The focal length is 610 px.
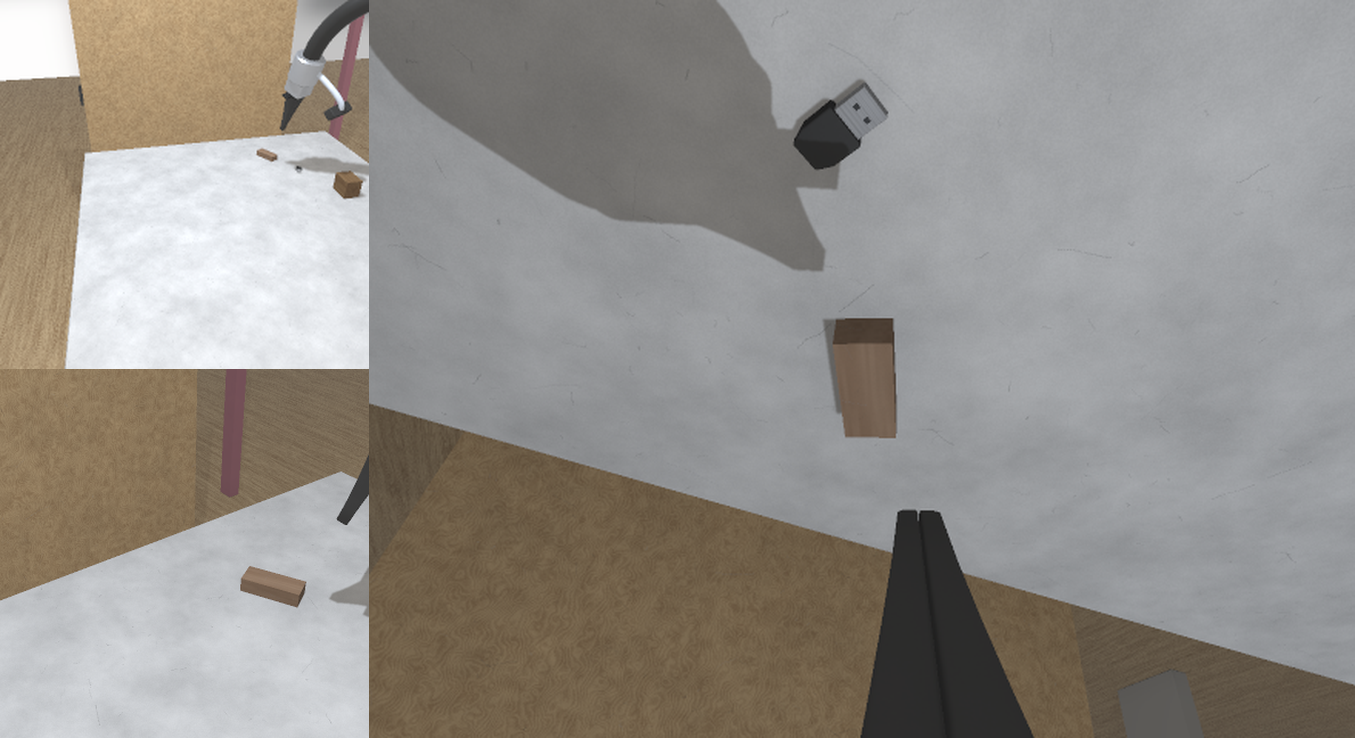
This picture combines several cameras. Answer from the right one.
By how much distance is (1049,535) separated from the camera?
373 millimetres

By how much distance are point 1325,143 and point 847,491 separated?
0.263 meters

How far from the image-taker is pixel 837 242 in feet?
0.764

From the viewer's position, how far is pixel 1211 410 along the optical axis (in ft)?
0.935

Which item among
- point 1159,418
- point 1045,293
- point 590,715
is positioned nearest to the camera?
point 1045,293

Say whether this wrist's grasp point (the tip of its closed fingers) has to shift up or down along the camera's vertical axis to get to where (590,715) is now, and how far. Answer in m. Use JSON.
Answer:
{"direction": "down", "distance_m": 0.289}

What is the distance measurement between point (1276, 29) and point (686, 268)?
20.8cm

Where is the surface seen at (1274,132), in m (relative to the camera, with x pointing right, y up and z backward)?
(0.130, 0.074, -0.193)

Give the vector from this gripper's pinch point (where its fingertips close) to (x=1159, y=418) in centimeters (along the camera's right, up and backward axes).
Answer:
(12.7, 1.5, -13.5)

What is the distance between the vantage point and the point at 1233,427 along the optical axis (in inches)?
11.51

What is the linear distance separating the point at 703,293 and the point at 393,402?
19.7cm

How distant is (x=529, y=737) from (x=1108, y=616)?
2238mm

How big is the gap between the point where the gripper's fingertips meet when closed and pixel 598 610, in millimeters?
601

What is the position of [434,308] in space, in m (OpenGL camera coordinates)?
(-0.189, 0.027, -0.271)

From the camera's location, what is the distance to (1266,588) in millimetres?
402

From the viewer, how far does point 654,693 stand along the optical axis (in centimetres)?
61.4

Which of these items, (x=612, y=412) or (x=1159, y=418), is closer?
(x=1159, y=418)

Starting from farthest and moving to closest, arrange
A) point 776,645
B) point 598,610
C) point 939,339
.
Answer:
1. point 776,645
2. point 598,610
3. point 939,339

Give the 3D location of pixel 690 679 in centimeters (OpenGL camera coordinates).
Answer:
(-17.8, -32.1, -63.5)

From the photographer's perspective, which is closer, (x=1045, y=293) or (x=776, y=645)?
(x=1045, y=293)

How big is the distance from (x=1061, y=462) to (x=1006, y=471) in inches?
1.13

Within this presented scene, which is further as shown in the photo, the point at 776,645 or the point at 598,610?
the point at 776,645

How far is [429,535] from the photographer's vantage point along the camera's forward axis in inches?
24.33

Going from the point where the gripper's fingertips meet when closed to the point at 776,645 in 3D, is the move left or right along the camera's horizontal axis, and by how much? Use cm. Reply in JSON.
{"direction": "left", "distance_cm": 11.1}

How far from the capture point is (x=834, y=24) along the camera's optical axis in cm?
18.0

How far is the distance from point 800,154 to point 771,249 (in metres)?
0.042

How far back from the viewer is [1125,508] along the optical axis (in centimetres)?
34.7
